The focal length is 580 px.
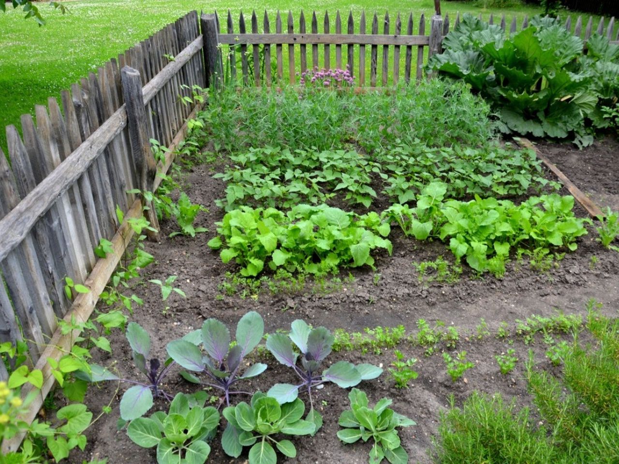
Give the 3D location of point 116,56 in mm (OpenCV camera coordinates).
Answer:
(-3774, -3434, 11258)

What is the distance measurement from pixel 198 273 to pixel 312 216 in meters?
0.97

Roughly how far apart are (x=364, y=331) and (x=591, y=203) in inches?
117

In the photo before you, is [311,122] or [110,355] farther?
[311,122]

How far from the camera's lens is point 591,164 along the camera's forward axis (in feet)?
21.4

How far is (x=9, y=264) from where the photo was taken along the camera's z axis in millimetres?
2764

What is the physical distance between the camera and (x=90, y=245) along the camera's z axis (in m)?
3.79

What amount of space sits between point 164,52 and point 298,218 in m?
2.40

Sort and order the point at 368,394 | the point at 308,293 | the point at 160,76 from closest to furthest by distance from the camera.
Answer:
the point at 368,394 → the point at 308,293 → the point at 160,76

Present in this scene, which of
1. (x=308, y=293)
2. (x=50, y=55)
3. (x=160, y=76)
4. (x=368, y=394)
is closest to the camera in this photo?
(x=368, y=394)

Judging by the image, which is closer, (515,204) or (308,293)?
(308,293)

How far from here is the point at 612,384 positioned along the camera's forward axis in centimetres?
252

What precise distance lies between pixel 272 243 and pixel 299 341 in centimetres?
107

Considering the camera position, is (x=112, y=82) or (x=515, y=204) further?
(x=515, y=204)

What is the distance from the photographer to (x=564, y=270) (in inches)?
175

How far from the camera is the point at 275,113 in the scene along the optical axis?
612 cm

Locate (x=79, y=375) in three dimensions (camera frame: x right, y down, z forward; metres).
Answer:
(-1.19, 0.74, 2.97)

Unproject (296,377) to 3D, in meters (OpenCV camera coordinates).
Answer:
(-0.07, 0.84, 3.34)

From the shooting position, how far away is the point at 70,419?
2.66 meters

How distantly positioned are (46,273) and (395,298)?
89.3 inches

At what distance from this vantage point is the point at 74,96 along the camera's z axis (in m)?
3.62

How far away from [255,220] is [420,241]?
4.47ft

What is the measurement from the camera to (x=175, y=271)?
4316 millimetres
